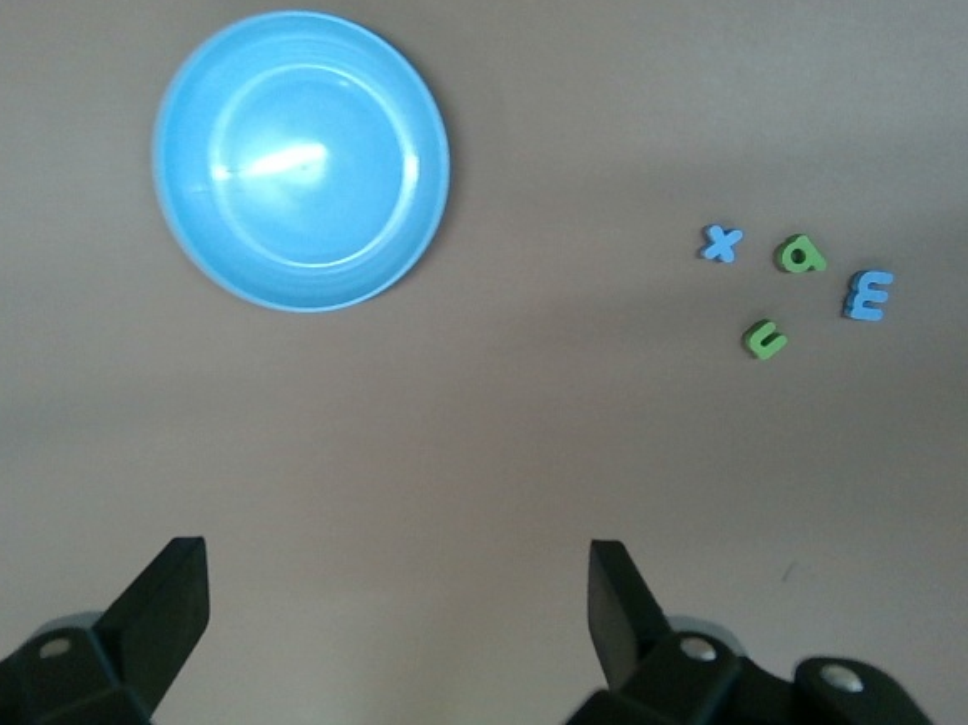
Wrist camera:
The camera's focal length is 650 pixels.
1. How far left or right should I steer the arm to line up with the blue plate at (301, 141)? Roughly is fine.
Left by 0.09 meters
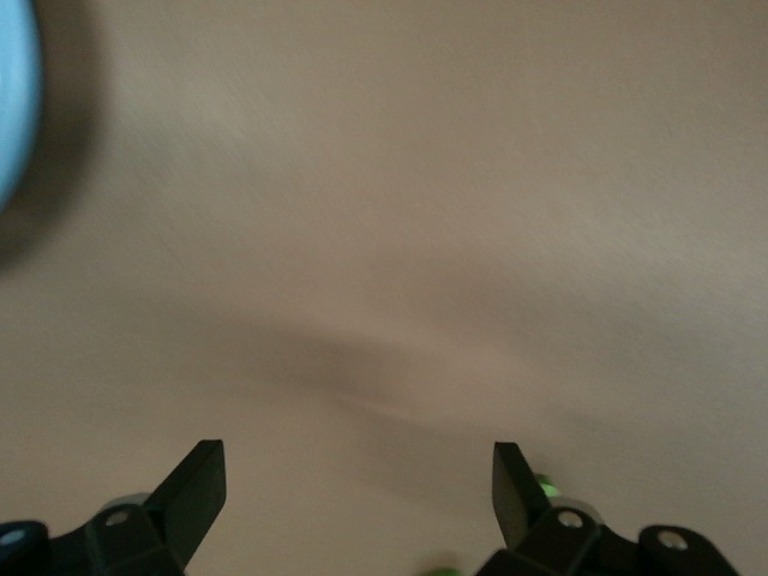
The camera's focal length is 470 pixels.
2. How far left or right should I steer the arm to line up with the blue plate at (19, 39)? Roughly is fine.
Left by 0.12 meters
